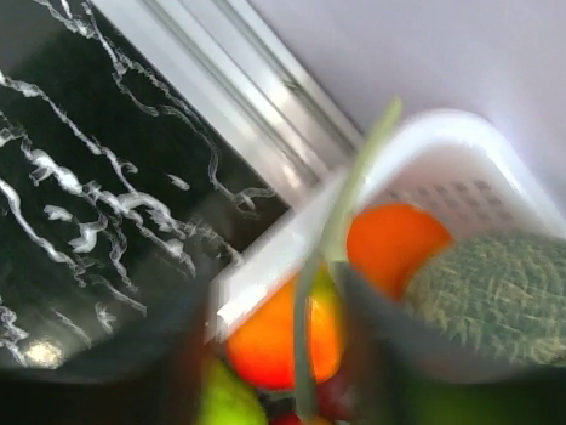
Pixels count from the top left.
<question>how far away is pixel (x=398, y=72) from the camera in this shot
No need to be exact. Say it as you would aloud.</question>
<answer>twenty-three centimetres</answer>
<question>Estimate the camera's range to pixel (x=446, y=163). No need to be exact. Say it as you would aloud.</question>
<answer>twenty-two centimetres</answer>
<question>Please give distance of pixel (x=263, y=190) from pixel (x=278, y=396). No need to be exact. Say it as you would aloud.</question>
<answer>twelve centimetres</answer>
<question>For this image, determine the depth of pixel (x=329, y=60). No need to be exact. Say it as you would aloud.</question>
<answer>twenty-seven centimetres</answer>
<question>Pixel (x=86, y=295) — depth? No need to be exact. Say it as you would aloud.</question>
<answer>twenty-eight centimetres</answer>
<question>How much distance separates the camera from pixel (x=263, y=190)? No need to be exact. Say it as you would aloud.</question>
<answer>twenty-nine centimetres</answer>
